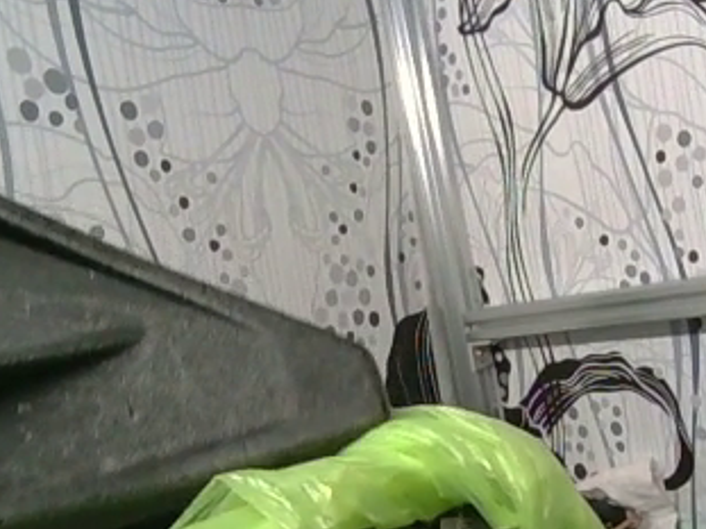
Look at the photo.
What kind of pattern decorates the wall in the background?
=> Floral, with dots and curving lines
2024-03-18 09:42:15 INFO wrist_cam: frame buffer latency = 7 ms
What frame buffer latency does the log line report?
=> The log line reports a frame buffer latency of 7 ms.
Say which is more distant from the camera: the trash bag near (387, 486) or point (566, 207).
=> Point (566, 207).
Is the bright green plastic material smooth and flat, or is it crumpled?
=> Crumpled
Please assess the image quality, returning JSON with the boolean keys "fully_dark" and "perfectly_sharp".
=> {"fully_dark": false, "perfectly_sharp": false}
